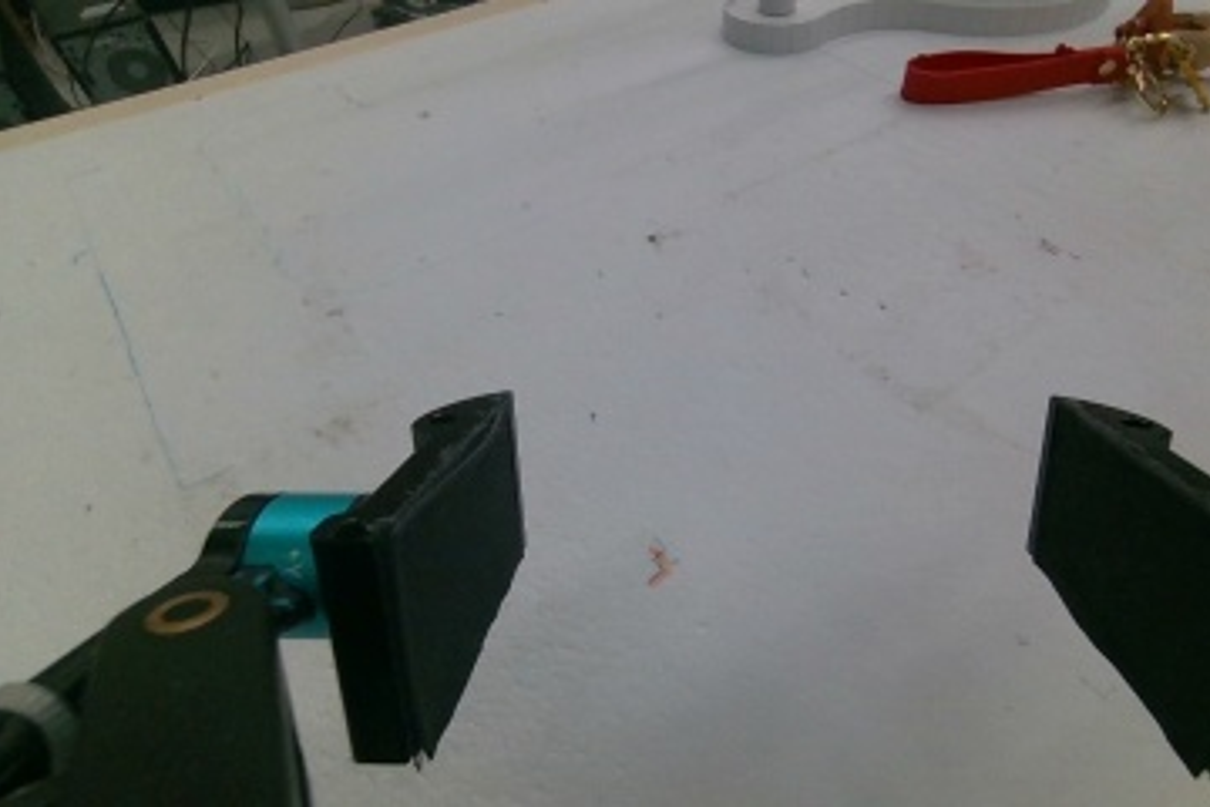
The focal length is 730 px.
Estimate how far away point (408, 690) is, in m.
0.070
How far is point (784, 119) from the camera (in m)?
0.361
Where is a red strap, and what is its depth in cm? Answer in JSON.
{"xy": [959, 75], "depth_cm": 35.6}
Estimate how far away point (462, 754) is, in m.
0.151
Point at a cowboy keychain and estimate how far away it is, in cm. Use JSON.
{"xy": [1174, 42], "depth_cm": 34.3}
